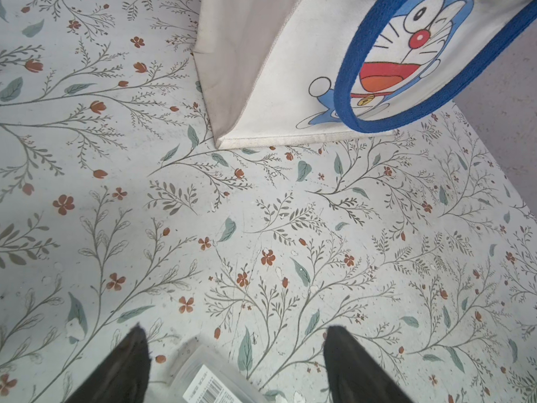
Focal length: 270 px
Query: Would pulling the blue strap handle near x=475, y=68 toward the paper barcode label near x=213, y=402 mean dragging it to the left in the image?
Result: Yes.
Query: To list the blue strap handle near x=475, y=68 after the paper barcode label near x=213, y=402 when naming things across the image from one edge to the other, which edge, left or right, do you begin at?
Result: Left.
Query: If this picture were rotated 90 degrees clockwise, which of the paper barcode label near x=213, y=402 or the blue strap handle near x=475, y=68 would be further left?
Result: The paper barcode label.
